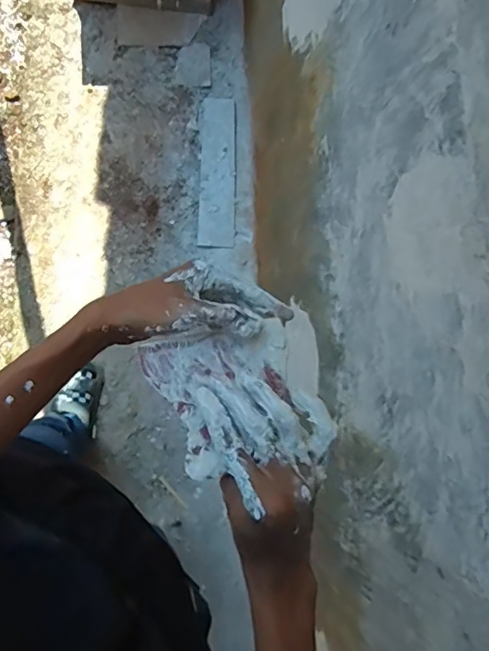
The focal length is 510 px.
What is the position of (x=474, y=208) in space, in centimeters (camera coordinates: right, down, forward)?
(26.6, -14.3, 64.4)

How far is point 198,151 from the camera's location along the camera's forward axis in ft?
5.064

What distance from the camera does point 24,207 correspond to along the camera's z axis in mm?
1420

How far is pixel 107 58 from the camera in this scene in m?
1.513

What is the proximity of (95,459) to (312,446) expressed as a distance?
116.8cm

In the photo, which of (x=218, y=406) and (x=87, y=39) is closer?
(x=218, y=406)

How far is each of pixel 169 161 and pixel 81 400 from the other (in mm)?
765

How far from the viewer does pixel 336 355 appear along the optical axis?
3.301ft

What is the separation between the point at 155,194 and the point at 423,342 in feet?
3.316

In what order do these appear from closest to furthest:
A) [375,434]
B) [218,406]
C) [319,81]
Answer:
[218,406], [375,434], [319,81]

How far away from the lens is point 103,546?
1.506ft

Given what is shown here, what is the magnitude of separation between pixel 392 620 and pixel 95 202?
3.974 ft

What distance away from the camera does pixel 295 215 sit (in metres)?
1.175

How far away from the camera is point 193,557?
140.3 centimetres

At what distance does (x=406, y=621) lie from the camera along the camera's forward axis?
2.688 feet

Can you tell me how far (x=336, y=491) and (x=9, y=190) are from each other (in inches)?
48.28

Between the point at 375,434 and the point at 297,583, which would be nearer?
the point at 297,583

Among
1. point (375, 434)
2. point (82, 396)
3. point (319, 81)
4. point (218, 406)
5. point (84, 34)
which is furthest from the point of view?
point (84, 34)

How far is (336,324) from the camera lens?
0.996 m

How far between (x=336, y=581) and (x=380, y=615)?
12.4 cm

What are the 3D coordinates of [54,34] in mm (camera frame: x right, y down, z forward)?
(-620, -956, 1483)

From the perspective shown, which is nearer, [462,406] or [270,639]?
[270,639]

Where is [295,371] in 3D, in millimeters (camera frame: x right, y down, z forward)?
(104, 96, 1197)
